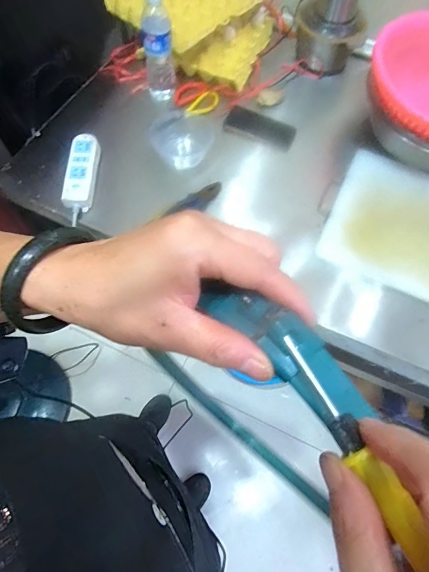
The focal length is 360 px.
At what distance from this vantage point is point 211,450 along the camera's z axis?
1279 mm

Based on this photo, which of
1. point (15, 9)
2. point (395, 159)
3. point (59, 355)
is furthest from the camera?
point (59, 355)

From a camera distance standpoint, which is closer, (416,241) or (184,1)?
(416,241)

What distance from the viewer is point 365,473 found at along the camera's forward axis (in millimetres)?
146

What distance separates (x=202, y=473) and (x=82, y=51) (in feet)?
5.57

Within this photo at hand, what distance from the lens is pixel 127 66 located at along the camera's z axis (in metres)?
0.97

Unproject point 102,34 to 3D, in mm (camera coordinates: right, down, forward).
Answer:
(-430, -965, 1409)

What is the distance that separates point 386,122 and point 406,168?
11.7 cm

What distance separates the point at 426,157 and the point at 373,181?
4.86 inches

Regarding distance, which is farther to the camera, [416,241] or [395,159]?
[395,159]

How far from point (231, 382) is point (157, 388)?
0.28 meters

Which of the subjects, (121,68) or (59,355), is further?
(59,355)

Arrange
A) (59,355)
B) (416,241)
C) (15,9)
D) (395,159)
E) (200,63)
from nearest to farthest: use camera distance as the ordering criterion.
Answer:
(416,241)
(395,159)
(200,63)
(15,9)
(59,355)

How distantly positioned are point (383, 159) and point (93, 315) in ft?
2.78

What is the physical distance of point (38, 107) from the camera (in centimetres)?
169.6

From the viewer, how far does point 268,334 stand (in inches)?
6.95

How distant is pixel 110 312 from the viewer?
17.5cm

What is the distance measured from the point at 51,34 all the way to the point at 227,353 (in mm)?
1612

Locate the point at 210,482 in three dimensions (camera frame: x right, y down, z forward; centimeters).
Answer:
(-1.3, 69.0, 125.6)

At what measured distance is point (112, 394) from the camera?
1.37 meters

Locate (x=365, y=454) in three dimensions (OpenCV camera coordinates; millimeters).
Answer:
(63, 71, 146)

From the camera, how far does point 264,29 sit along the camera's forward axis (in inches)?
39.87

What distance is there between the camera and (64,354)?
146.0 centimetres
